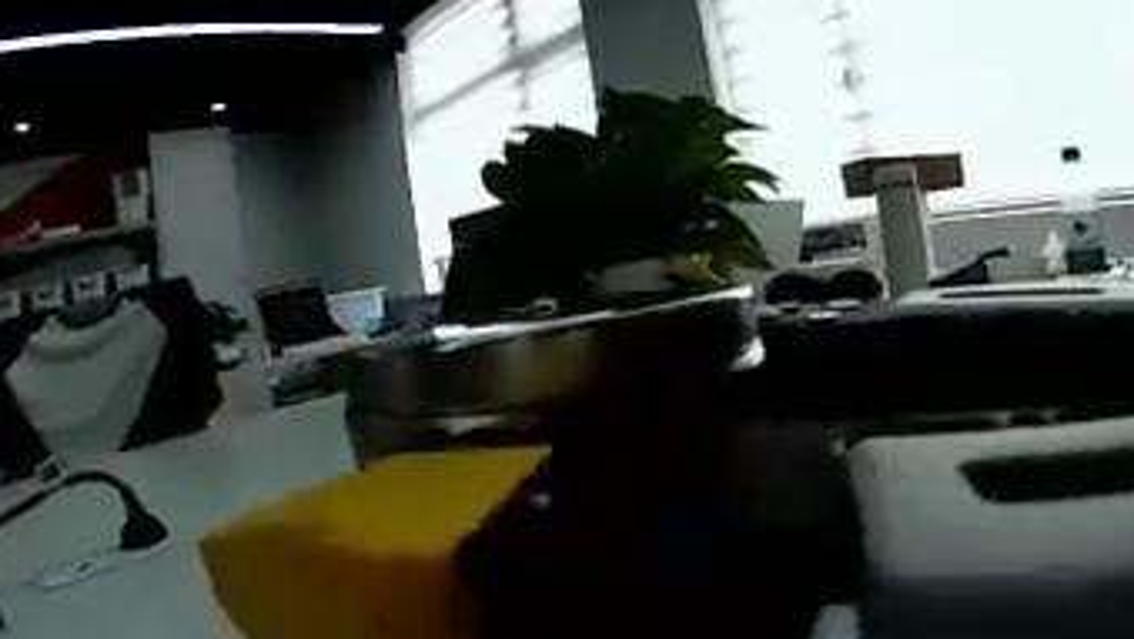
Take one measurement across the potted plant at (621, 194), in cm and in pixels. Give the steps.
Actual size ≈ 38.5 cm
Endpoints: (487, 216), (767, 171)
Apparent size = √((767 - 487)² + (216 - 171)²) = 284 px
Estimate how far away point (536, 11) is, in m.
3.210
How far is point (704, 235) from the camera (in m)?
0.916
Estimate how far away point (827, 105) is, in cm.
235.3
